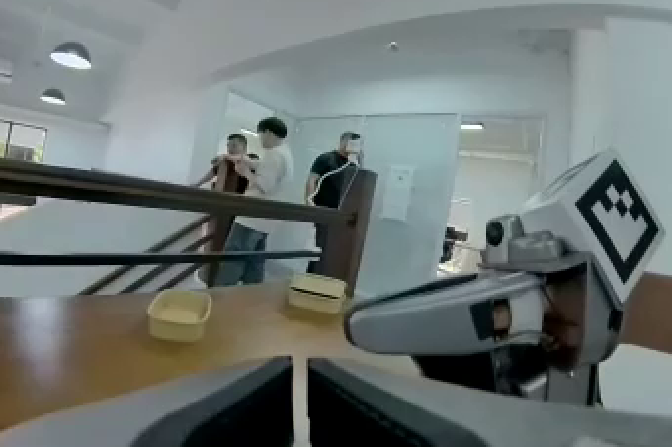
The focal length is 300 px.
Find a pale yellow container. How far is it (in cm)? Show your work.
Location: (321, 293)
Opposite edges: (290, 289), (345, 297)
Size in the image = sqrt((345 - 290)^2 + (297 - 289)^2) = 56 px
Physical size ≈ 16.0 cm
Depth = focal length * physical size / size in the image = 300 * 16.0 / 56 = 85.7 cm
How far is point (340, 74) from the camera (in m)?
3.904
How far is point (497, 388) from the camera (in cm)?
15.0
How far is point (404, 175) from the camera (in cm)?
335.1
